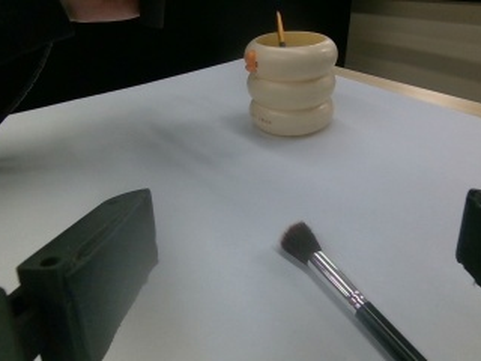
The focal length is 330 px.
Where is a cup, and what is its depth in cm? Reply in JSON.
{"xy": [292, 78], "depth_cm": 33.5}
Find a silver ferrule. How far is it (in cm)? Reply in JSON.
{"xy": [320, 262], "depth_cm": 21.1}
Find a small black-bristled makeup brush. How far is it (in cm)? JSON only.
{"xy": [301, 244], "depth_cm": 22.3}
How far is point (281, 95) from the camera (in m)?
0.345
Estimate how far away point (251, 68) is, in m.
0.342
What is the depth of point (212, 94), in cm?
51.2
